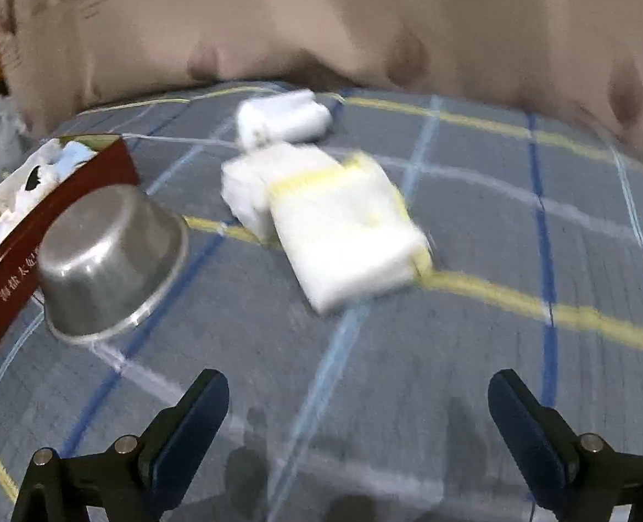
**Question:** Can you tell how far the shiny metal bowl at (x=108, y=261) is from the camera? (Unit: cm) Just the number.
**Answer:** 16.6

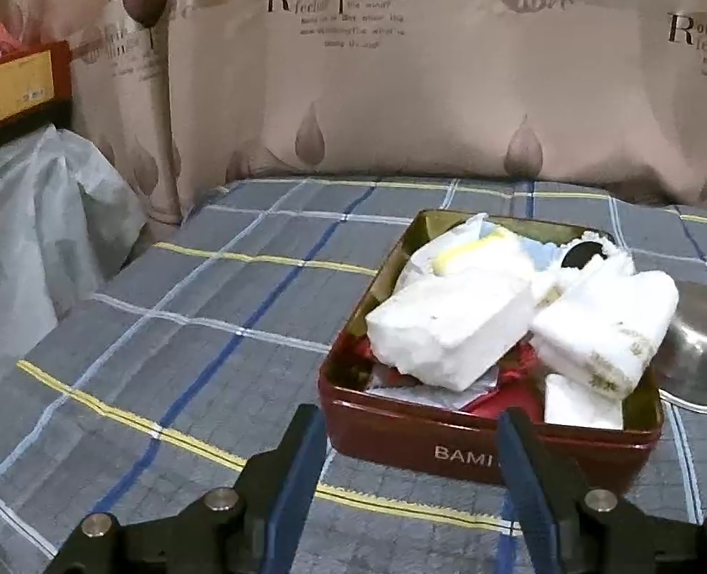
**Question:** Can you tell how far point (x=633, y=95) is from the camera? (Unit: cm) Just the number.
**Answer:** 43.3

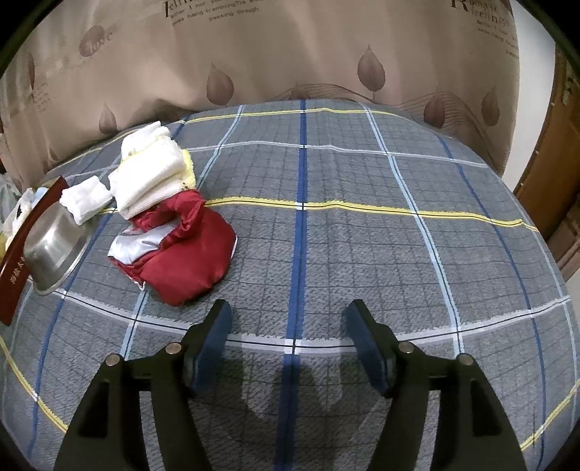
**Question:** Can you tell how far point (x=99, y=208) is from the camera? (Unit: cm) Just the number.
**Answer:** 18.3

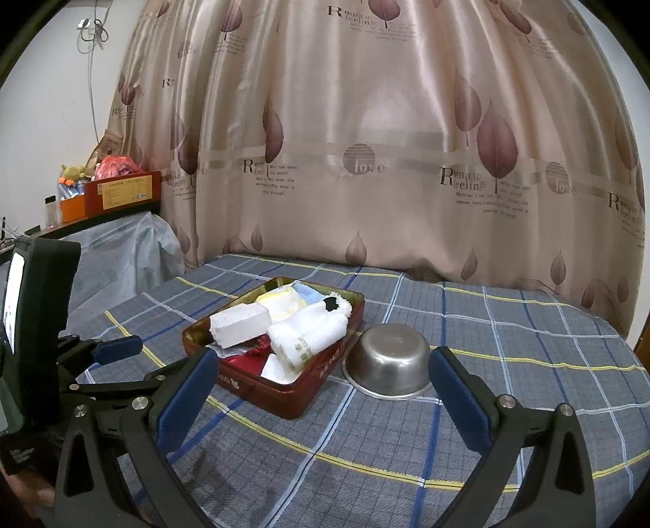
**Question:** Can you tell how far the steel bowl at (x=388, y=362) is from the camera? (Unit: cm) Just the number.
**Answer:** 26.6

